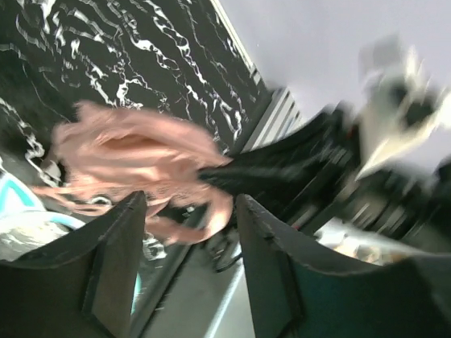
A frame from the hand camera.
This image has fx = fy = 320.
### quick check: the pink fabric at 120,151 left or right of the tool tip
Left.

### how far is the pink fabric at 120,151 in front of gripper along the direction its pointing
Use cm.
8.9 cm.

